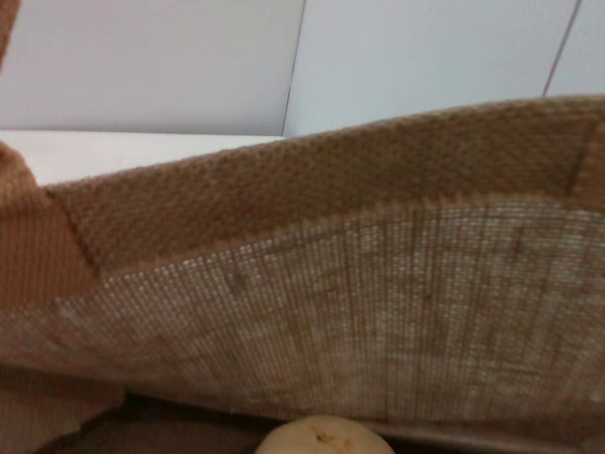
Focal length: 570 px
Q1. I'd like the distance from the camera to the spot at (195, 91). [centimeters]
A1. 74.4

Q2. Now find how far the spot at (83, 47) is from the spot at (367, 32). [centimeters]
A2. 32.1

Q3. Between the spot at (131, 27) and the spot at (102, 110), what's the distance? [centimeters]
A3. 10.5

